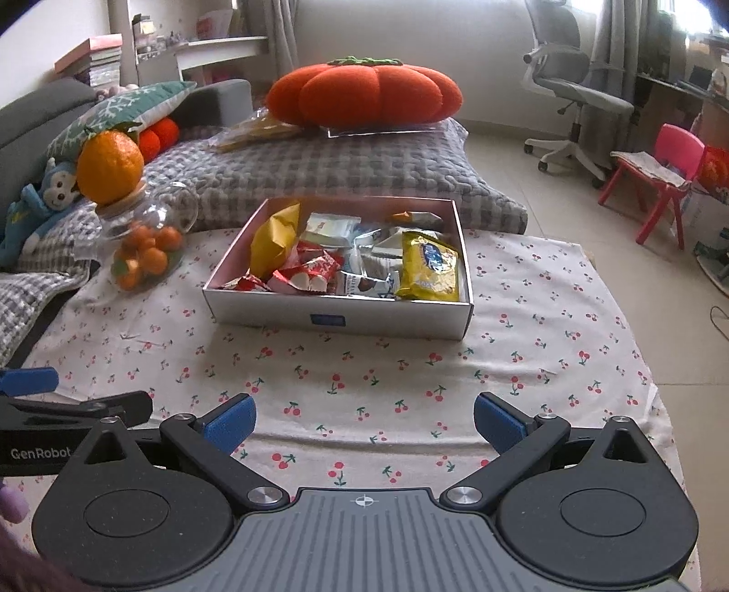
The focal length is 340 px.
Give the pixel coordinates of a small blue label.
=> [326, 320]
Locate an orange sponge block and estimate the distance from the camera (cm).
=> no orange sponge block in view
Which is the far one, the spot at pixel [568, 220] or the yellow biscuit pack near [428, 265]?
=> spot at pixel [568, 220]
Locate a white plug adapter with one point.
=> not in frame
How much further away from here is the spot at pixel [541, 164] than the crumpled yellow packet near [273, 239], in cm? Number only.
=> 110.3
